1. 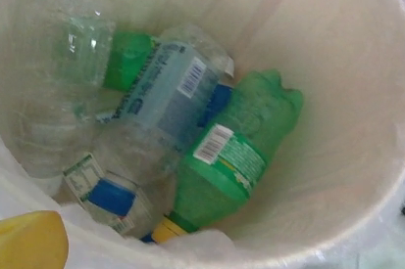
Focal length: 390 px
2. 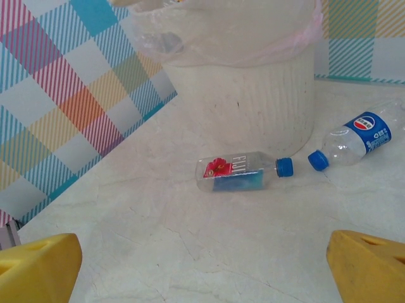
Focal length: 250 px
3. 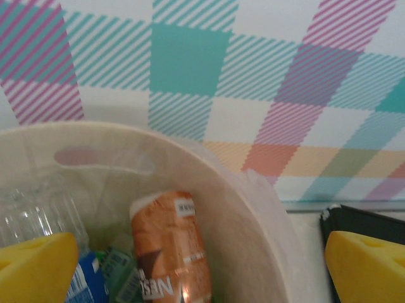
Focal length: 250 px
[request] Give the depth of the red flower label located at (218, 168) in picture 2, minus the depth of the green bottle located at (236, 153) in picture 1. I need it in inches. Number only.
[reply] 5.0
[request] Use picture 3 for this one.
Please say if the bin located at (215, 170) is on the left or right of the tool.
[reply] right
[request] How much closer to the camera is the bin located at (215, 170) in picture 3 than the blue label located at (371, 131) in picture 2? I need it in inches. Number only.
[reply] 6.8
